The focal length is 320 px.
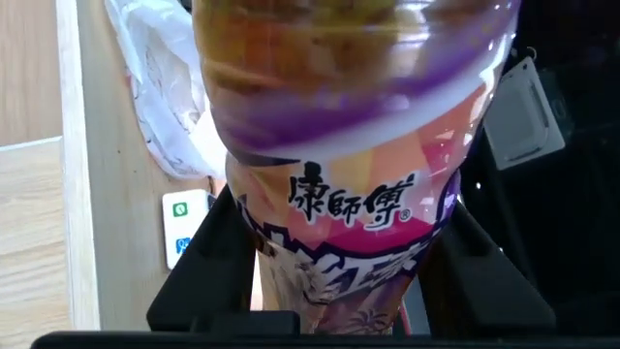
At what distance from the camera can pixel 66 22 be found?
0.976 ft

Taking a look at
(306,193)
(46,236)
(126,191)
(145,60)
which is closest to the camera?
(306,193)

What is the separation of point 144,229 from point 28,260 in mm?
106

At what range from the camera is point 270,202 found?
0.070 meters

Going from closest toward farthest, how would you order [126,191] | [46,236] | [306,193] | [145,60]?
[306,193]
[46,236]
[126,191]
[145,60]

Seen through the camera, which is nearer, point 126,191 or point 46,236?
point 46,236

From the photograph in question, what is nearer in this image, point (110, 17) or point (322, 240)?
point (322, 240)

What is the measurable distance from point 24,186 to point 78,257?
0.077 meters

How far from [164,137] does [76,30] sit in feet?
0.468

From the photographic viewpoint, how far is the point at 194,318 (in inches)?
2.53

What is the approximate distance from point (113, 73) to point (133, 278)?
0.221 meters

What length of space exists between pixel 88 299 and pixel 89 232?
0.169ft

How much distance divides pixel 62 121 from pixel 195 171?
207 mm

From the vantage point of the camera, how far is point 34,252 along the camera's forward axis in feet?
0.818

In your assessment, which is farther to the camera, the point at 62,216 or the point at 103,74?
the point at 103,74

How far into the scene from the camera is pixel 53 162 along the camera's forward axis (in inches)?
10.49

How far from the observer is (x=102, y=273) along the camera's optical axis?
10.16 inches

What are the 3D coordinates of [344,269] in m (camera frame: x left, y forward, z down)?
(-0.008, 0.076, 0.023)

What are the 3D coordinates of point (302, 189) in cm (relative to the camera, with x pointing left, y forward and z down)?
(0.1, 6.5, 0.3)

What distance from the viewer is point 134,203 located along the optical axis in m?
0.336

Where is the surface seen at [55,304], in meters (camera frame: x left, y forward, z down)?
(0.192, 0.241, 0.098)

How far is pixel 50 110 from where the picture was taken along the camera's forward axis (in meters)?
0.293

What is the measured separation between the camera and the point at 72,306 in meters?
0.241
